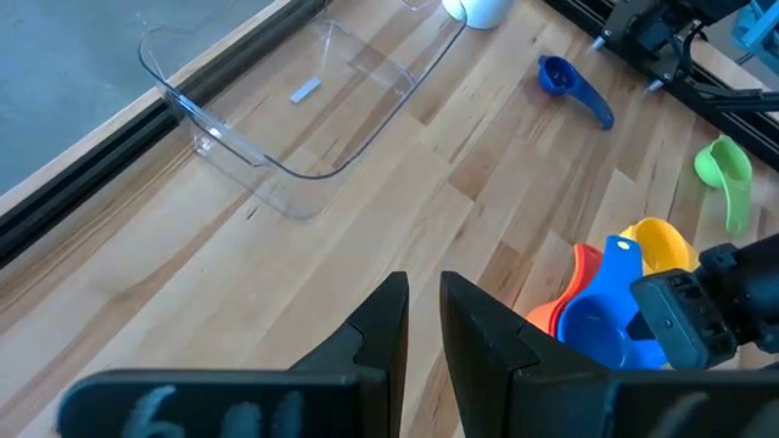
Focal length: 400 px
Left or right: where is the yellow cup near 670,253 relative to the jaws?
right

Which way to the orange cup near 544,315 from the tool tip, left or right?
right

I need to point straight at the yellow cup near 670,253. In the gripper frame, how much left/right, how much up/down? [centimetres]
right by 30.1; down by 12.8

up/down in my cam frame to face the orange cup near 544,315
down

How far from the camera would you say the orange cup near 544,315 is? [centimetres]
35.5

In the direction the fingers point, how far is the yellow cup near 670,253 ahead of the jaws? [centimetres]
30.6

